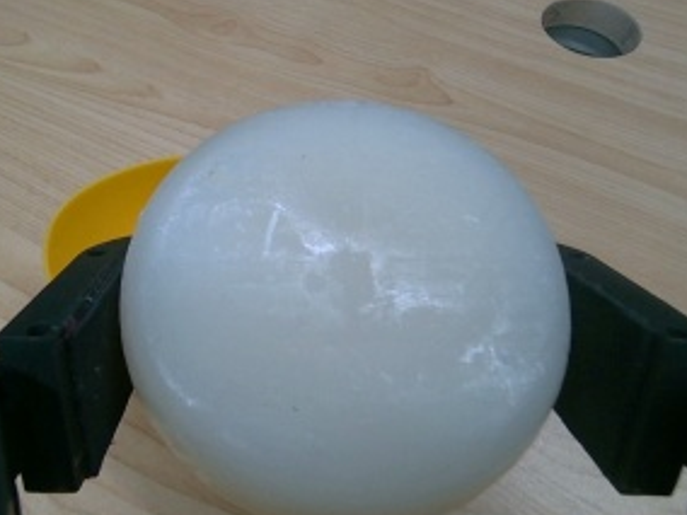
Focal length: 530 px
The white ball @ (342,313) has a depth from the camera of 6.5 cm.
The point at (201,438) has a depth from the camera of 6.4 cm.
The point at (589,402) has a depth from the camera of 8.4 cm.
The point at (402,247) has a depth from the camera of 6.9 cm.
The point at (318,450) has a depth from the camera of 6.3 cm.
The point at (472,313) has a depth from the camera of 6.8 cm.
